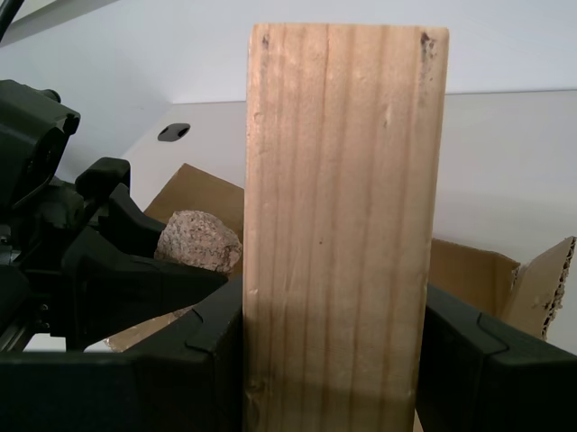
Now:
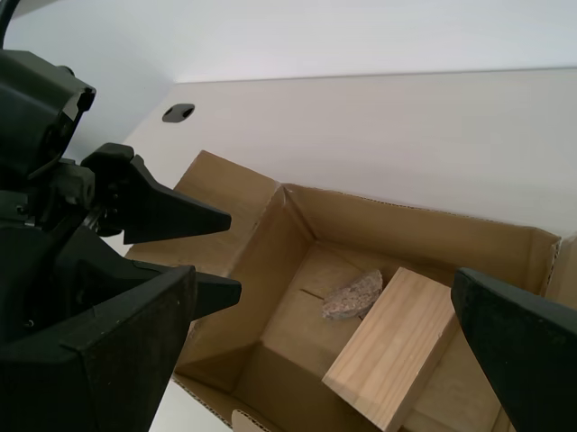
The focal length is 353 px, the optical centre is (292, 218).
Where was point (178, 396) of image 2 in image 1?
hidden
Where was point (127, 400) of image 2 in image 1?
on the gripper
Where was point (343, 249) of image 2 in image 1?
hidden
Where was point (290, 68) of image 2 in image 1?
hidden
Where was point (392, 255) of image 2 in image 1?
hidden
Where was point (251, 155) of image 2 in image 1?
[240, 174]
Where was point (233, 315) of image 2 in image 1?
hidden
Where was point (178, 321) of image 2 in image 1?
on the gripper
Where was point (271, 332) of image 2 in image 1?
hidden
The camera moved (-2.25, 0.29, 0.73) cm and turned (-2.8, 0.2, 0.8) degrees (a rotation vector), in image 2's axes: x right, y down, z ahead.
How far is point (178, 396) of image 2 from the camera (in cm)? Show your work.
Same point in image 1: hidden, so can't triangulate
Depth by eye ≈ 38.4 cm
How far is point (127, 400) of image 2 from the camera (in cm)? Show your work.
Same point in image 1: it moves with the camera, so can't triangulate
Depth by eye ≈ 7.2 cm
